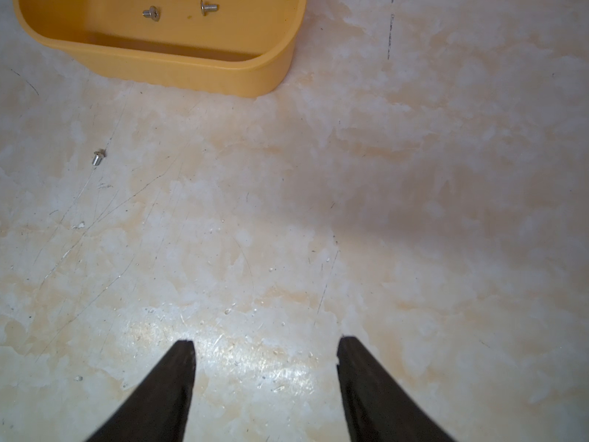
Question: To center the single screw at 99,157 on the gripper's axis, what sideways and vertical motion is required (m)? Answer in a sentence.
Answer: In the end effector's frame, pointing the fingers straight at the single screw at 99,157 calls for a shift of 0.172m left and 0.025m up.

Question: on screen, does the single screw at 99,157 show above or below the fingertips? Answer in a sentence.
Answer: The single screw at 99,157 appears above the fingertips in the picture.

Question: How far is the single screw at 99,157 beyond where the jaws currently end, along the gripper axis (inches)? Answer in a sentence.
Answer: Along where the gripper points, the separation between its tips and the single screw at 99,157 is 7.6in.

